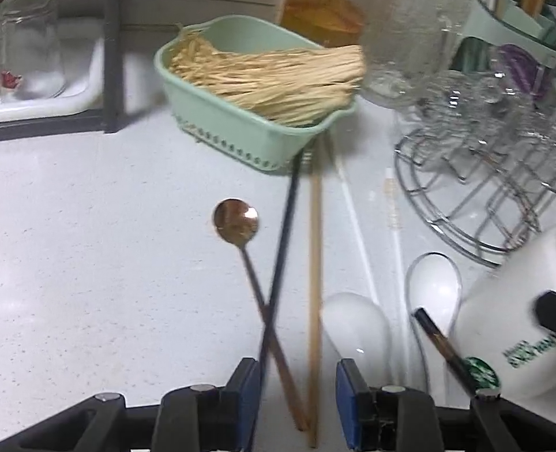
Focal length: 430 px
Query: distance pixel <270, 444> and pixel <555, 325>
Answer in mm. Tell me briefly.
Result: A straight line from pixel <270, 444> to pixel <555, 325> would be 161 millimetres long.
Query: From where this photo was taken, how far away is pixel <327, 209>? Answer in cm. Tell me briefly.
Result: The camera sees pixel <327, 209> at a depth of 32.4 centimetres.
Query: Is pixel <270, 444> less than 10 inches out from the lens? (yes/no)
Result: yes
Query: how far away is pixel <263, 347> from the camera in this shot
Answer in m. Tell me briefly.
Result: From where the picture was taken, pixel <263, 347> is about 0.242 metres away.
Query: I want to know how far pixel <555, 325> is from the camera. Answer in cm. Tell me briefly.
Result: Pixel <555, 325> lies at roughly 18.1 centimetres from the camera.
